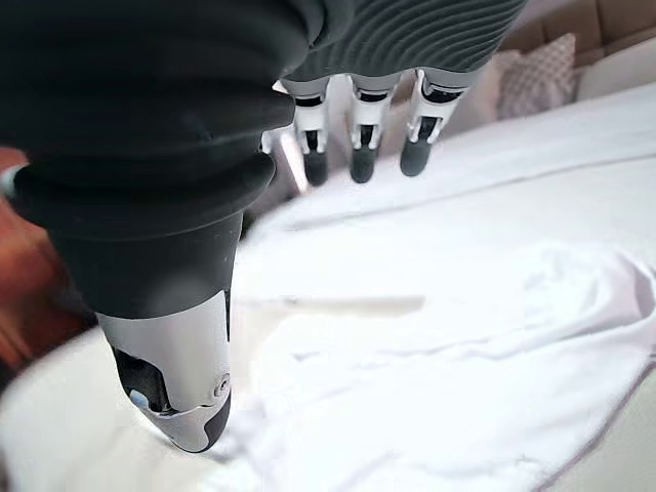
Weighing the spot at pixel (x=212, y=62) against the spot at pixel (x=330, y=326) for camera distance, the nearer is the spot at pixel (x=212, y=62).
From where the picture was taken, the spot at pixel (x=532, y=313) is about 32.3 cm away.
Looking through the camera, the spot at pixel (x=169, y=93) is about 4.3 cm away.
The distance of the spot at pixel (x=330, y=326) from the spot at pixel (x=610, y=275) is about 30.2 cm.
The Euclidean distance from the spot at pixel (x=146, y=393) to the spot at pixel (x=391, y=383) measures 26.2 cm.
